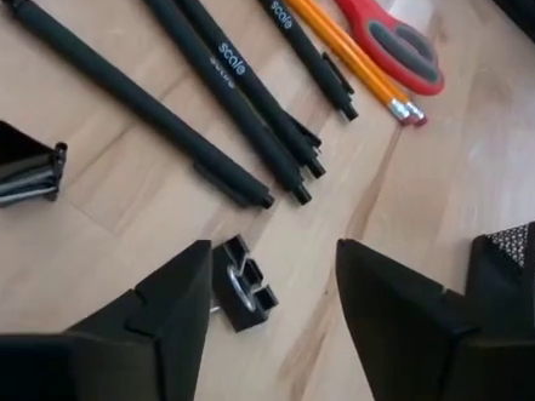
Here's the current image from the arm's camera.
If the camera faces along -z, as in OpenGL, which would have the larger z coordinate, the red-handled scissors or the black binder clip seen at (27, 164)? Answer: the black binder clip
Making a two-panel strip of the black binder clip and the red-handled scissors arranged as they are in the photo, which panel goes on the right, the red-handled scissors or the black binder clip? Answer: the red-handled scissors
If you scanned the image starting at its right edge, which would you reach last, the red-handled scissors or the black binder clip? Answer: the black binder clip
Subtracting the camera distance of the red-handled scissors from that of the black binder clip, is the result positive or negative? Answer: negative
